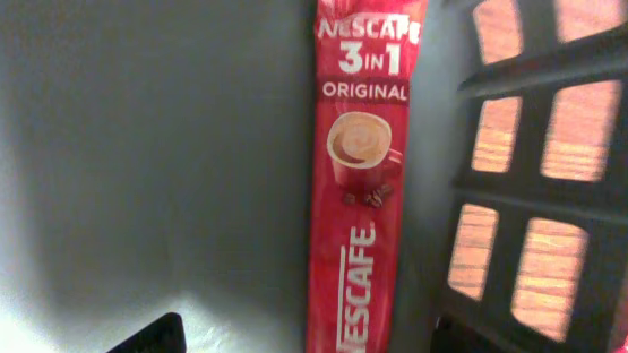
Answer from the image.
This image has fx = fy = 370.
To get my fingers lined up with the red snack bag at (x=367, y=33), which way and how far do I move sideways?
0.018 m to the right.
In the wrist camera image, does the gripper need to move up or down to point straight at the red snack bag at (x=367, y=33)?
Up.
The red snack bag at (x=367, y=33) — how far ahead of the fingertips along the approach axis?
0.044 m.
